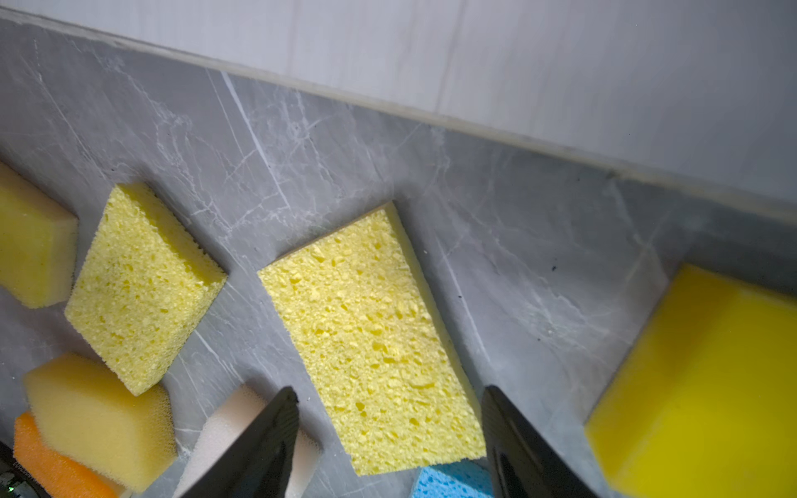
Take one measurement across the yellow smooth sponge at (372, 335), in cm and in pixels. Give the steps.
True size ≈ 12.5 cm
Endpoints: (324, 237), (436, 463)
Size in pixels = √((436 − 324)² + (463 − 237)²) = 252 px
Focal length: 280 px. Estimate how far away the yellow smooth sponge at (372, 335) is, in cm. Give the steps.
Distance = focal length × true size / size in pixels = 280 × 12.5 / 252 = 13.9 cm
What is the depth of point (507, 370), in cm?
13.9
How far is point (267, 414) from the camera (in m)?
0.079
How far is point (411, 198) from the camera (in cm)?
13.0
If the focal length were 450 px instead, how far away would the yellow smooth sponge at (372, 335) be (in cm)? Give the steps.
Distance = focal length × true size / size in pixels = 450 × 12.5 / 252 = 22.3 cm
